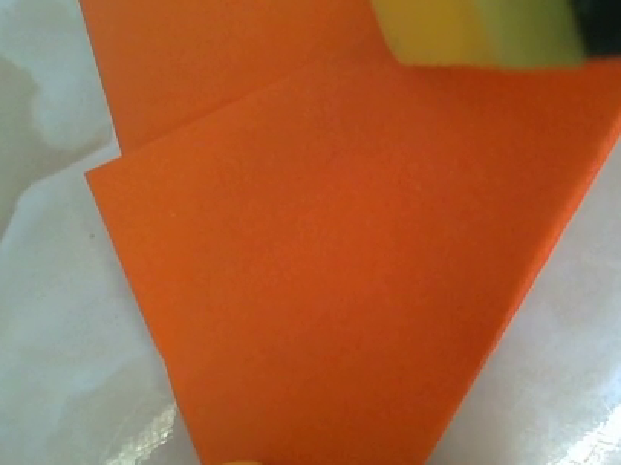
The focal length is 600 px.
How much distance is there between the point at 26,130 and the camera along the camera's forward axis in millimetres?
108

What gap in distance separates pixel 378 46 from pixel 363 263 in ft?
0.120

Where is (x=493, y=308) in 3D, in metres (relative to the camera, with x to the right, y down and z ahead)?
(0.031, 0.013, 0.099)

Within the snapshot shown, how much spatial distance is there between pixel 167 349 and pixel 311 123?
0.149ft

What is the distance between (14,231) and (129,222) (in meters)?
0.020

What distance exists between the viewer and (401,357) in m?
0.099

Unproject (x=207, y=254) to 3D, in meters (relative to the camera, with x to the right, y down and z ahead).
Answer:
(-0.017, 0.004, 0.103)

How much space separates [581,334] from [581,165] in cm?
2.9

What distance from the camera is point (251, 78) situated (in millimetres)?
106

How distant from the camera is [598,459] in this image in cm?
10.0

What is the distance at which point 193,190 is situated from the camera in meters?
0.104

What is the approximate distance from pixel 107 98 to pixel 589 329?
0.093 metres

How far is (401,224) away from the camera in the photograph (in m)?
0.100

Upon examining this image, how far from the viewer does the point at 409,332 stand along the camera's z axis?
0.100 m

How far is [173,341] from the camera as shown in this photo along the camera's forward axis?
10.3 centimetres

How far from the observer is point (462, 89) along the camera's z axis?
99 mm

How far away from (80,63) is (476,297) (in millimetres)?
79

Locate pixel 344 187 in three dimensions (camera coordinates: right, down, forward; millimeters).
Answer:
(6, -7, 101)
